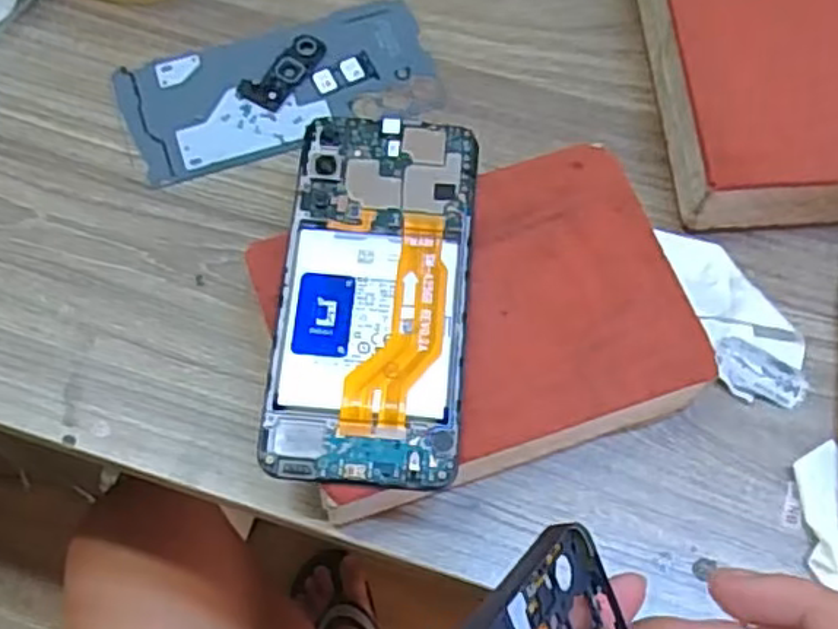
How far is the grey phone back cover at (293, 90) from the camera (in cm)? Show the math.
Edges: (127, 132), (429, 55)
Physical size across the view ≈ 15.4 cm
Apparent size = √((429 − 127)² + (132 − 55)²) = 312 px
Focal length ≈ 840 px
Depth = focal length × physical size ÷ apparent size = 840 × 15.4 ÷ 312 = 41.5 cm
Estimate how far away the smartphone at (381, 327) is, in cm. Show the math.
Edges: (386, 117), (355, 484)
Physical size across the view ≈ 14.4 cm
Apparent size = √((386 − 355)² + (484 − 117)²) = 368 px
Depth = focal length × physical size ÷ apparent size = 840 × 14.4 ÷ 368 = 32.9 cm
